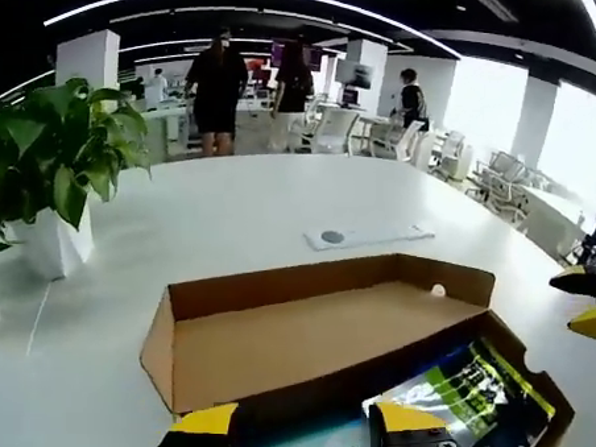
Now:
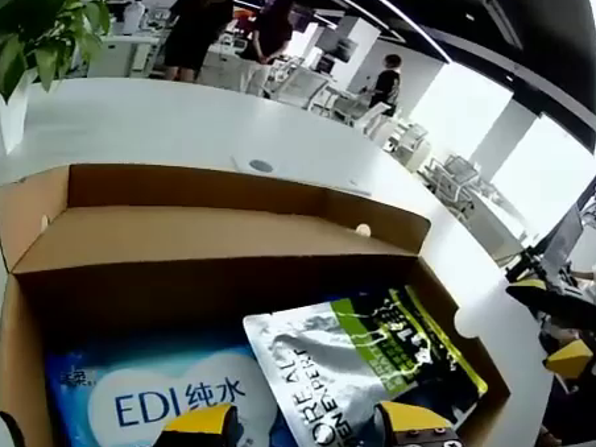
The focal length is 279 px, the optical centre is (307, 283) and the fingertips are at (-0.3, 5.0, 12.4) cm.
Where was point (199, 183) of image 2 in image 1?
[287, 281]
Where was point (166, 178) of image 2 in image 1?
[257, 282]
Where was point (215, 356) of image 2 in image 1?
[340, 431]
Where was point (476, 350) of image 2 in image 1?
[544, 381]
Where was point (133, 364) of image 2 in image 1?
out of view
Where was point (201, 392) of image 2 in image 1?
out of view
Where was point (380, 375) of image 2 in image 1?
[466, 422]
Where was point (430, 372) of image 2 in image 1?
[507, 411]
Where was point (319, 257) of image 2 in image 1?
[414, 343]
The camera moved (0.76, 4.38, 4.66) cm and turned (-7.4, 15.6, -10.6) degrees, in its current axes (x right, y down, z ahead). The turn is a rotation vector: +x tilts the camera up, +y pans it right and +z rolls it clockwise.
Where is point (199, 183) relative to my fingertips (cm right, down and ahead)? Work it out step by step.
In image 1: (287, 281)
Lens distortion: too large to triangulate
Depth ≈ 24.7 cm
Right of the camera ≈ -10.6 cm
Down from the camera ≈ -9.8 cm
From the fingertips = (right, down, depth) - fingertips = (-10.6, -9.8, 24.7) - (-0.3, 5.0, 12.4) = (-10.3, -14.8, 12.3) cm
Between the fingers? no
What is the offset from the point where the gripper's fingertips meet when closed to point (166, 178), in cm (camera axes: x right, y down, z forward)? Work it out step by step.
In image 1: (257, 282)
Lens distortion: too large to triangulate
Depth ≈ 22.5 cm
Right of the camera ≈ -13.3 cm
Down from the camera ≈ -9.9 cm
From the fingertips = (right, down, depth) - fingertips = (-13.3, -9.9, 22.5) - (-0.3, 5.0, 12.4) = (-13.0, -14.9, 10.1) cm
Between the fingers? no
